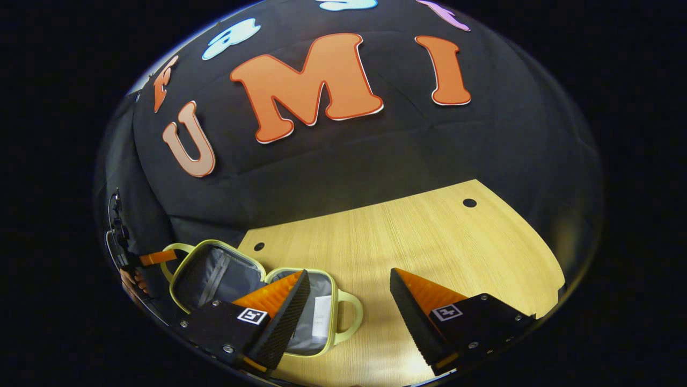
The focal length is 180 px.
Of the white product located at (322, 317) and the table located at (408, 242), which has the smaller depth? the white product
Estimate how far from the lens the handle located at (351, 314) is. 12.0 in
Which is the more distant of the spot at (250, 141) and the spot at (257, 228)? the spot at (257, 228)
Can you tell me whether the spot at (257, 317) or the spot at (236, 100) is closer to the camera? the spot at (257, 317)
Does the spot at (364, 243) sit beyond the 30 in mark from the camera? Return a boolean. false
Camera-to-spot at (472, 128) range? 15.8 in
